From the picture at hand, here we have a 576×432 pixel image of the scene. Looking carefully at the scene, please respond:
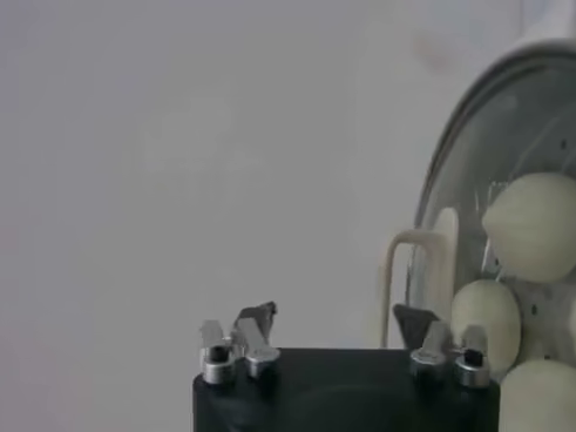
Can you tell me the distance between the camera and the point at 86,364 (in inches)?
21.97

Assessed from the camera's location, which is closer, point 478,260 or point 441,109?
point 478,260

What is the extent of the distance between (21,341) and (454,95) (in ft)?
2.342

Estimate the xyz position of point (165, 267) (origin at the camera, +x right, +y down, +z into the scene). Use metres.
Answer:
(-0.171, 0.072, 0.562)

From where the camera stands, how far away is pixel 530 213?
0.259 meters

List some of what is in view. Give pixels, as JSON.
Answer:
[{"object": "looped handle", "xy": [405, 276]}]

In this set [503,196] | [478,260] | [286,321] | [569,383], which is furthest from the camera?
[286,321]

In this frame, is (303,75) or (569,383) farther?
(303,75)

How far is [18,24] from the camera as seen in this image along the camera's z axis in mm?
588

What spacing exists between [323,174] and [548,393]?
39.5 cm

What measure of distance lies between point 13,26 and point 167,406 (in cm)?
58.3

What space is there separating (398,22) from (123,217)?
49.9cm

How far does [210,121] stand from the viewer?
570mm

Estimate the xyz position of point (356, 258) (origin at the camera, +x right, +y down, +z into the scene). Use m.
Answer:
(0.099, 0.061, 0.548)

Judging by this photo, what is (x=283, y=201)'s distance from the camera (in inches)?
22.06

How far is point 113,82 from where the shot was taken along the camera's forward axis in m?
0.580

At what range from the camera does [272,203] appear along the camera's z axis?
1.840ft

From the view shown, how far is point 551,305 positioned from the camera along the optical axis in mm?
271
